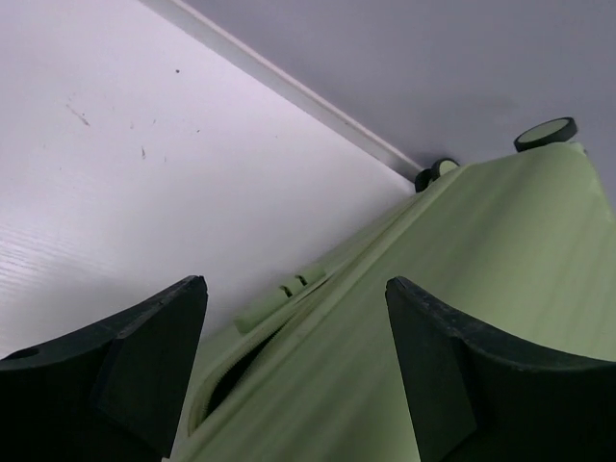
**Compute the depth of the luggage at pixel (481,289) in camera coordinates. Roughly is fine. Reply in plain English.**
The picture puts the luggage at pixel (481,289) at a depth of 23 centimeters.

